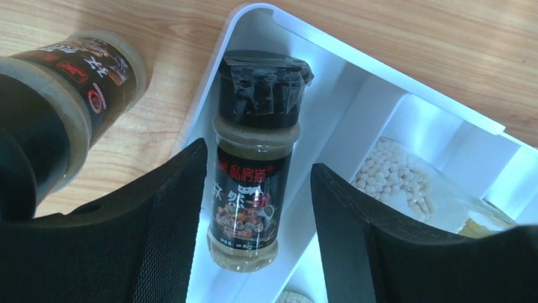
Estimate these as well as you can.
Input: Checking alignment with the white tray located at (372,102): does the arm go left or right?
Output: right
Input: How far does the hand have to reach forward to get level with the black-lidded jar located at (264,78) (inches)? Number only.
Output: 0.5
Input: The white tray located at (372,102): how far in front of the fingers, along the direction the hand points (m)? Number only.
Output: 0.028
